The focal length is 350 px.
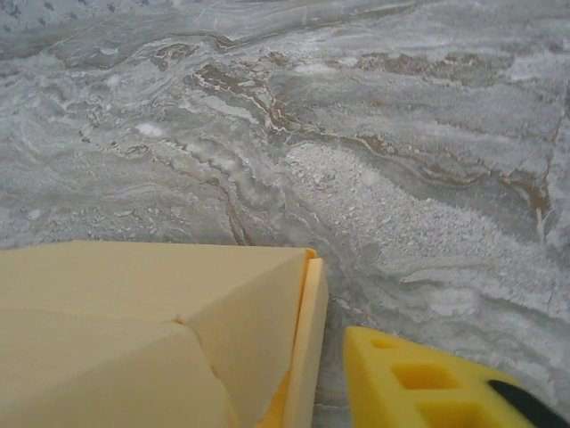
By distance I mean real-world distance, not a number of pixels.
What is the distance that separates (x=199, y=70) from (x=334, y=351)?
0.296 metres

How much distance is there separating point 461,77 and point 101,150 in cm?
30.8

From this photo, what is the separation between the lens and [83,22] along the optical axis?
474mm

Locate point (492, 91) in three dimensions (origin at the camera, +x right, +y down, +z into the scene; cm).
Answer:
(15.3, -9.1, 25.5)

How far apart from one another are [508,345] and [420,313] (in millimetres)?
41

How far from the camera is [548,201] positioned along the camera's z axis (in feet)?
0.653

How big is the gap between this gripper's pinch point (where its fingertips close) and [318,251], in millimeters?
118

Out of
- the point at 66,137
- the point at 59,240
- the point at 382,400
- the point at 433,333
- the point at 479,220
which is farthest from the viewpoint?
the point at 66,137

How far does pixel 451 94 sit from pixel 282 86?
0.454 ft

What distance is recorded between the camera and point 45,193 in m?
0.289

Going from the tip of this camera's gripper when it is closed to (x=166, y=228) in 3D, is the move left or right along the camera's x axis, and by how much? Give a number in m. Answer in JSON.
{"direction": "left", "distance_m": 0.084}

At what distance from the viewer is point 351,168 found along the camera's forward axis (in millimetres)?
240

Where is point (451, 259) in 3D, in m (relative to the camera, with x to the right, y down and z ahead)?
(0.091, 0.025, 0.191)

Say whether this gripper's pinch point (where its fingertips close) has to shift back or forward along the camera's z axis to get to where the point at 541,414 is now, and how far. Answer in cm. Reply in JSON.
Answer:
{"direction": "back", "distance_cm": 3.9}

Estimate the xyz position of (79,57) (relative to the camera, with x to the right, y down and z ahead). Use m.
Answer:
(-0.250, -0.190, 0.417)

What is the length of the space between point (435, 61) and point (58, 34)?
486 mm

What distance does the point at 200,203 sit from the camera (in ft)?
0.817

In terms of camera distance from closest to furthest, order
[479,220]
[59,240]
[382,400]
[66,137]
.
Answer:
[382,400] < [479,220] < [59,240] < [66,137]

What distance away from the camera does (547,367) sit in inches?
6.09

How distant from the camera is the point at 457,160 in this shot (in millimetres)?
227

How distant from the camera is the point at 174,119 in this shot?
31.0 cm

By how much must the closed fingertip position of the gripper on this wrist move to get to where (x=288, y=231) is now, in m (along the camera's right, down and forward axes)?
(0.000, -0.025, 0.129)

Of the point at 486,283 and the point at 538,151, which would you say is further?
the point at 538,151

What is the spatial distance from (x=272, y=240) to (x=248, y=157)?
0.078 m

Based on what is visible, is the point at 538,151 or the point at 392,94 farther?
the point at 392,94

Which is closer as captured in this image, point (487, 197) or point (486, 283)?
point (486, 283)

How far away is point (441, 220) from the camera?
20.5 centimetres
